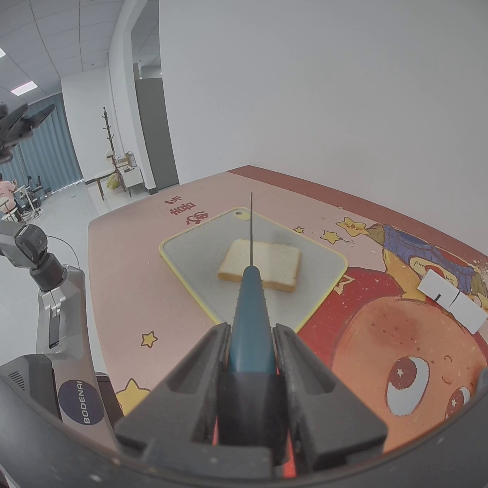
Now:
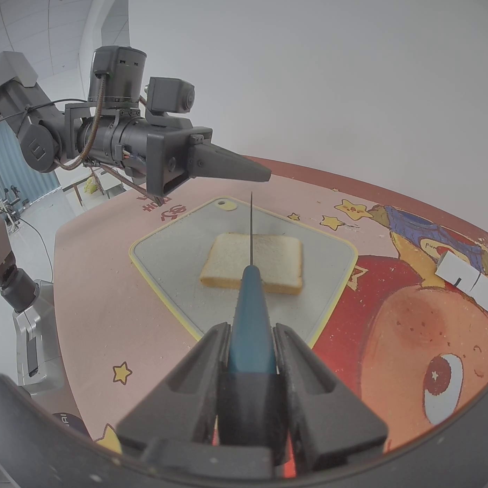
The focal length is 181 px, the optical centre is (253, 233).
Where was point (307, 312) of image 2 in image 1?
[297, 306]
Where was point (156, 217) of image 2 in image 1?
[182, 221]
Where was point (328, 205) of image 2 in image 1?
[331, 222]
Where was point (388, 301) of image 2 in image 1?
[367, 306]
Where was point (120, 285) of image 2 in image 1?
[151, 273]
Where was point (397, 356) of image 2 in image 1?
[366, 350]
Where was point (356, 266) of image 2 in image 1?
[345, 275]
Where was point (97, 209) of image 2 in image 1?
[128, 208]
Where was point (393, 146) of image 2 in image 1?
[397, 170]
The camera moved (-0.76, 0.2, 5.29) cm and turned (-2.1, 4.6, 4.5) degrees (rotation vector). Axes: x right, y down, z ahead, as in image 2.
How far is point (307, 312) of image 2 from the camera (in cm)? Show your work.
Match in image 1: (297, 306)
Lens distortion: too large to triangulate
Estimated depth ≈ 15.2 cm
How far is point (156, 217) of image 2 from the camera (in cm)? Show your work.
Match in image 1: (182, 221)
Lens distortion: too large to triangulate
Estimated depth ≈ 29.8 cm
